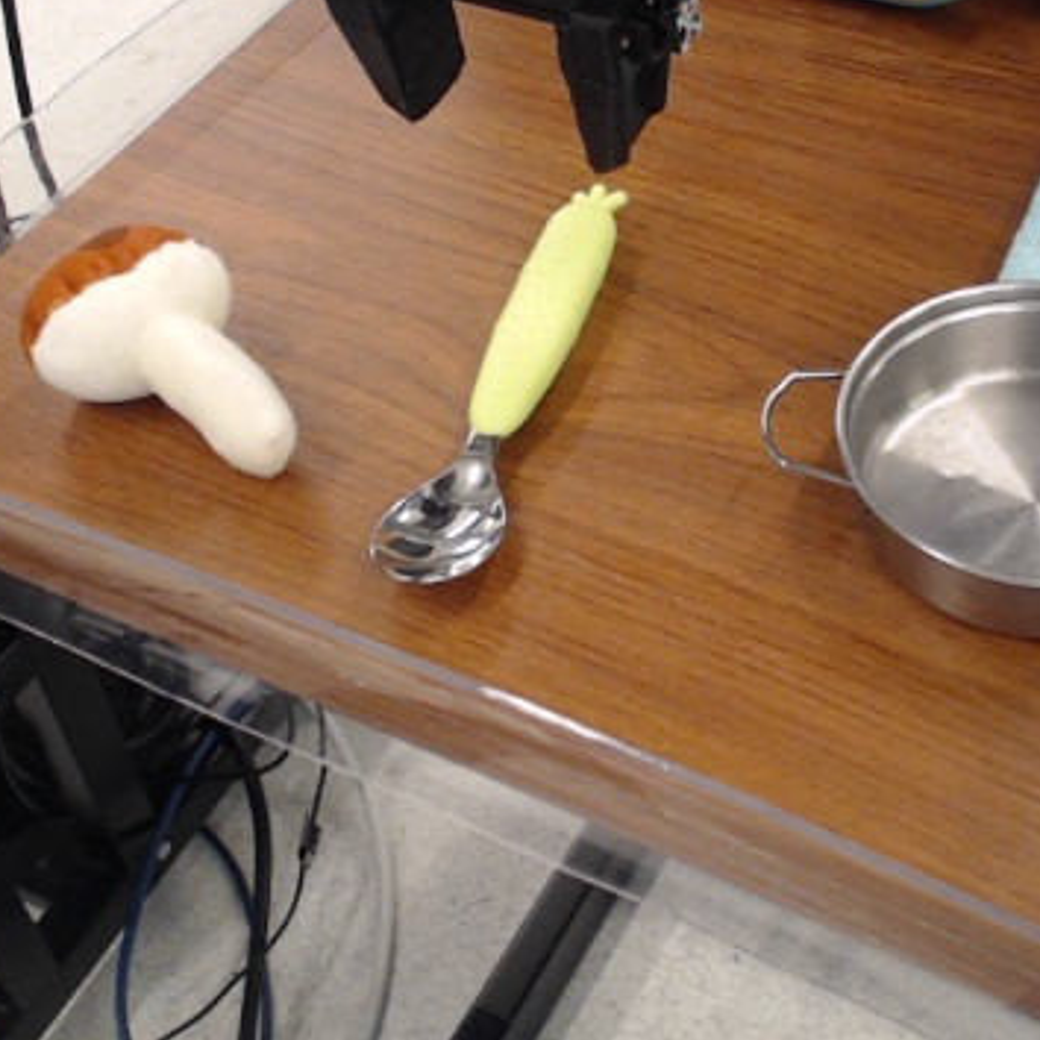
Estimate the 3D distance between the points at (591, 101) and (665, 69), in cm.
2.6
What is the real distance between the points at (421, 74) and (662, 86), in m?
0.06
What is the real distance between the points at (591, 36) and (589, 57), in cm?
0.7
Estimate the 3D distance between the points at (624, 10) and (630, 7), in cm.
0.2
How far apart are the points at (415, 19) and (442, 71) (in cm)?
2.0
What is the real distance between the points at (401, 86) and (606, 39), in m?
0.07
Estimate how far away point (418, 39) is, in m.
0.44
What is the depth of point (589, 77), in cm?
39.9
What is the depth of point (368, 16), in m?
0.42
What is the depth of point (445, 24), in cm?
44.5
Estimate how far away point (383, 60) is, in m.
0.43
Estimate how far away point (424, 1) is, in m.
0.43
